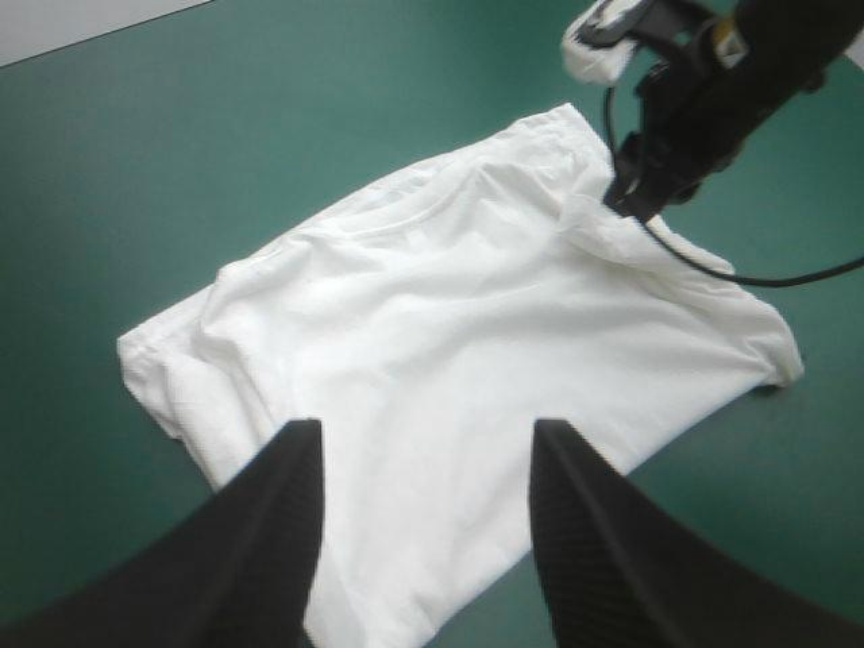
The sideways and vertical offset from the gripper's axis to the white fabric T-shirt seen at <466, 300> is 33 mm right and 118 mm down.
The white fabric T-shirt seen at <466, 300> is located 399 mm from the end effector's fingertips.
